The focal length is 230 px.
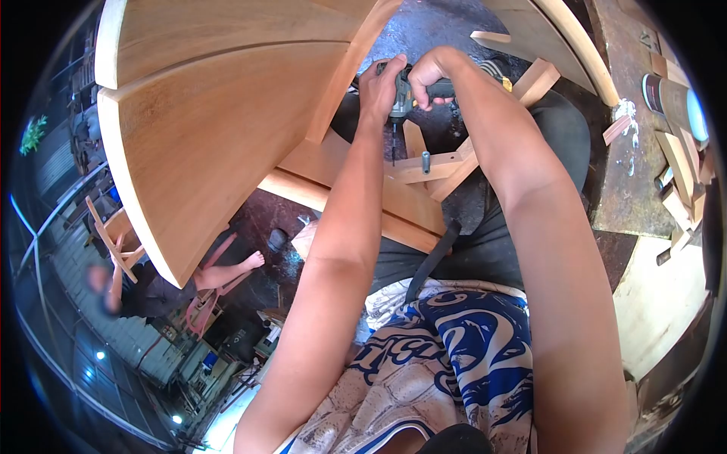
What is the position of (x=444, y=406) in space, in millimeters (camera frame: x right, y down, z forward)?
(68, 146, 154)

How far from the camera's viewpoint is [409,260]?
1.444 ft

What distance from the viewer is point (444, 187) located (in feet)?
1.548

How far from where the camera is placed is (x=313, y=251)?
261 mm

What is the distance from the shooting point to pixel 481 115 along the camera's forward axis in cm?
19.1

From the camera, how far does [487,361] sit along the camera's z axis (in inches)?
7.05

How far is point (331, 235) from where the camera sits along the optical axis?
26.4 cm

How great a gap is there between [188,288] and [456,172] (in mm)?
1595

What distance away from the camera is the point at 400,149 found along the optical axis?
2.872 feet

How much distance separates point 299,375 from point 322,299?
80mm

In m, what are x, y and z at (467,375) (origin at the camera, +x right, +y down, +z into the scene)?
(0.091, 0.124, 0.169)

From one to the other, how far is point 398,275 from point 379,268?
1.70 inches

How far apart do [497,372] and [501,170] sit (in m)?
0.185

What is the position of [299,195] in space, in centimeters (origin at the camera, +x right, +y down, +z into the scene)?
(-10.0, -6.3, 33.3)

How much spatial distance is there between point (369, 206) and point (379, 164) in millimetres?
78

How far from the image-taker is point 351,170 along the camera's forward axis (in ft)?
0.957

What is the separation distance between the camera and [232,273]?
161.6 centimetres
